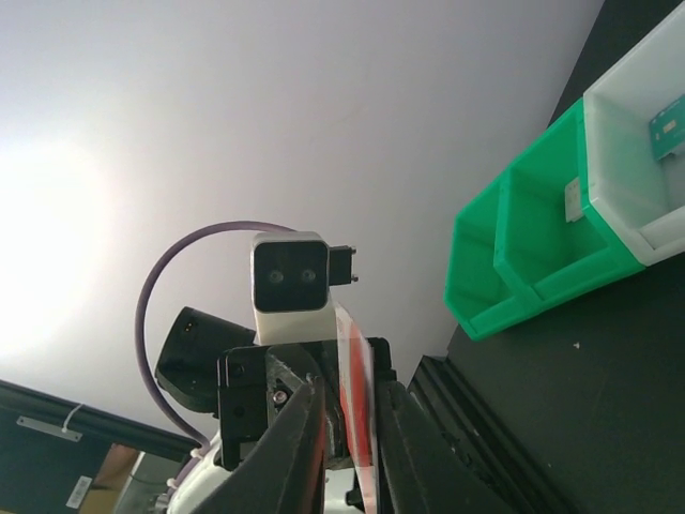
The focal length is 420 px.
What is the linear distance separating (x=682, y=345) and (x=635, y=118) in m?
0.223

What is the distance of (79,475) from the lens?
27.62 inches

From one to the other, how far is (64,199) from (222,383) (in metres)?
0.577

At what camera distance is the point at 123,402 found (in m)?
0.710

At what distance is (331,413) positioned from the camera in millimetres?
163

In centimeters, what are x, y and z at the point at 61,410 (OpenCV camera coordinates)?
(-46.3, 25.5, 69.3)

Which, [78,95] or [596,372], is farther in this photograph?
[78,95]

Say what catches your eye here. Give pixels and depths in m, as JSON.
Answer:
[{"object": "green-and-white tray", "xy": [476, 283], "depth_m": 0.562}]

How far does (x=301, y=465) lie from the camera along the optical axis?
0.208ft

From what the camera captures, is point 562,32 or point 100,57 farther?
point 562,32

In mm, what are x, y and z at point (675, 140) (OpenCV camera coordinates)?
(297, -103, 364)

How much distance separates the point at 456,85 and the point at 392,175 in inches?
6.75

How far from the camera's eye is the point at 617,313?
0.373m

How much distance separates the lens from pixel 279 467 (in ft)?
0.201

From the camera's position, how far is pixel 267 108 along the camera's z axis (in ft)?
2.097

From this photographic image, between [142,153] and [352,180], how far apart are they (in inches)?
12.84

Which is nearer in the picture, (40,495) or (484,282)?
(484,282)

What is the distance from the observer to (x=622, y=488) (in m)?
0.311
